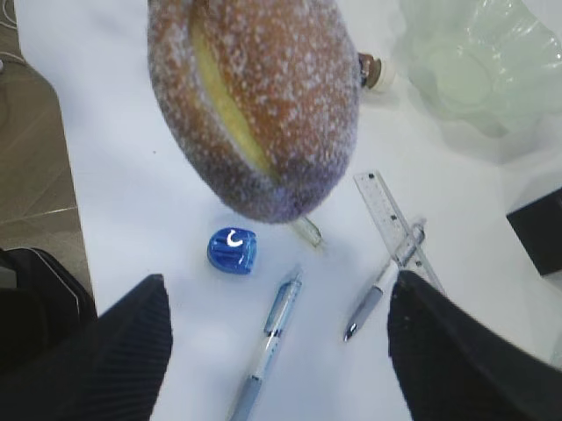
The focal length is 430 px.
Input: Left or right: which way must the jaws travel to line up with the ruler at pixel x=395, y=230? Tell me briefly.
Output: Relative to the gripper, the ruler at pixel x=395, y=230 is on the right.
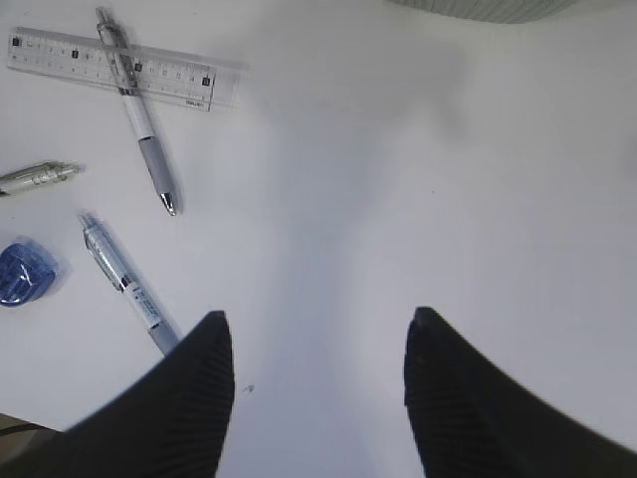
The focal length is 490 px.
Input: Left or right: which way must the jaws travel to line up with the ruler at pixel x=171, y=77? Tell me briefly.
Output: Relative to the gripper, the ruler at pixel x=171, y=77 is on the left.
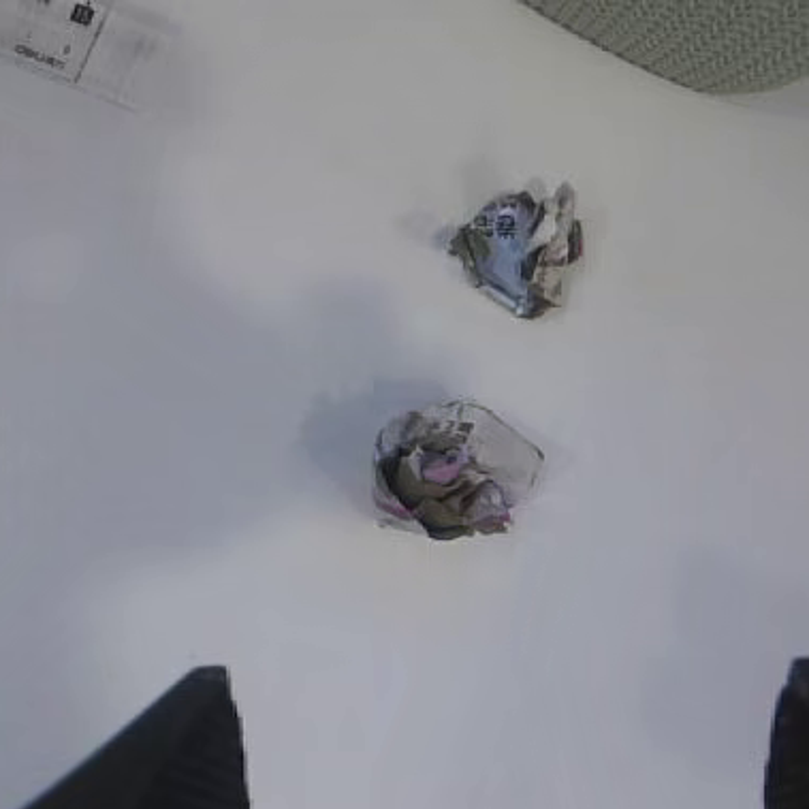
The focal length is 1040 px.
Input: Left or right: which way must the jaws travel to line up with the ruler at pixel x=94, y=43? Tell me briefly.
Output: Relative to the gripper, the ruler at pixel x=94, y=43 is on the left.
